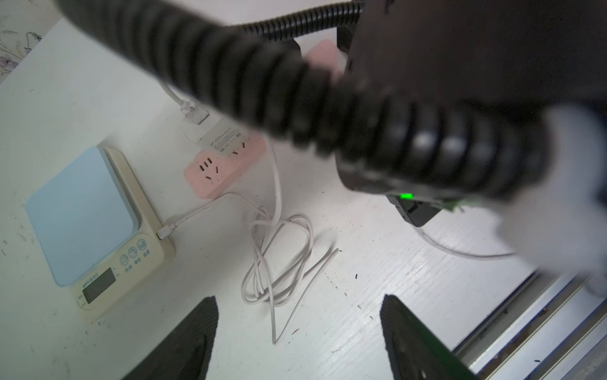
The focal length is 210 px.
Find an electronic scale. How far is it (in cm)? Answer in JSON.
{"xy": [93, 219], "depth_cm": 26.1}
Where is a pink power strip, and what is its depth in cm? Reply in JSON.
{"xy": [211, 172], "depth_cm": 25.1}
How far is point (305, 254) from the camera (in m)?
0.248
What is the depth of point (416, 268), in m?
0.233
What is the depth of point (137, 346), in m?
0.269
